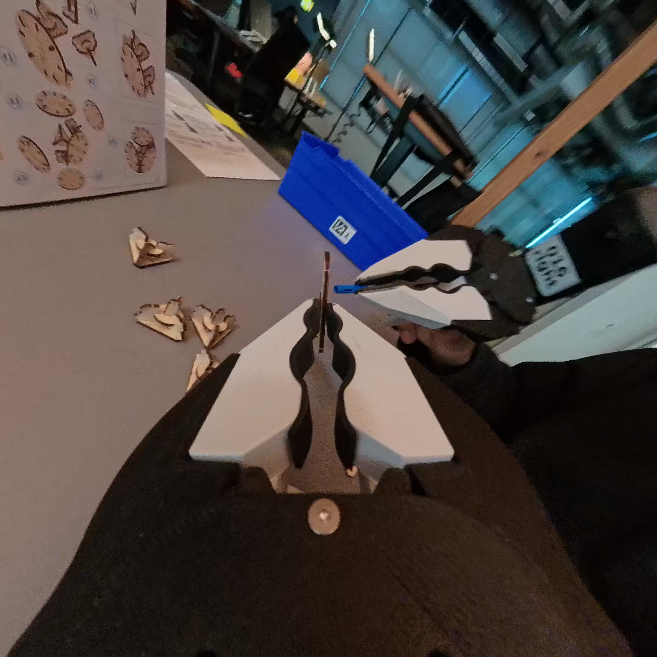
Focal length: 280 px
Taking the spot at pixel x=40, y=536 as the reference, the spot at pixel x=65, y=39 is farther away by 6.1 cm.
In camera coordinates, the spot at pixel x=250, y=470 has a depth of 6.0 cm.
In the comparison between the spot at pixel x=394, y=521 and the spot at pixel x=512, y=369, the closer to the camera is the spot at pixel x=394, y=521.
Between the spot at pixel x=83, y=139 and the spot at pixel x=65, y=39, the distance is 5.2 cm.
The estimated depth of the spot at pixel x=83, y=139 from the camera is 19.4 cm.
